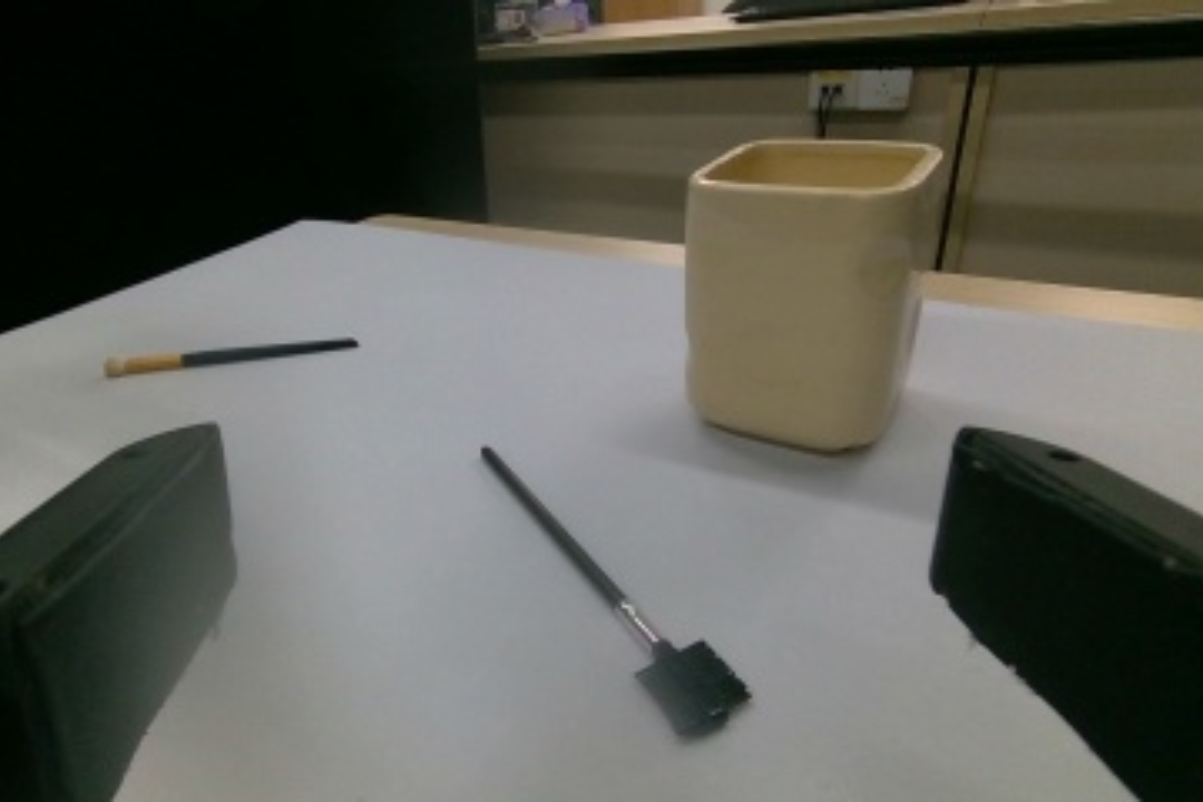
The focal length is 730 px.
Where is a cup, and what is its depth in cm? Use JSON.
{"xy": [807, 292], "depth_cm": 26.2}
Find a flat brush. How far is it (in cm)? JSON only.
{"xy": [593, 579], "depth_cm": 25.0}
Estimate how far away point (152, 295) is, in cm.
57.8
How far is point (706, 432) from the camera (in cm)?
32.3
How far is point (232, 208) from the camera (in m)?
1.057
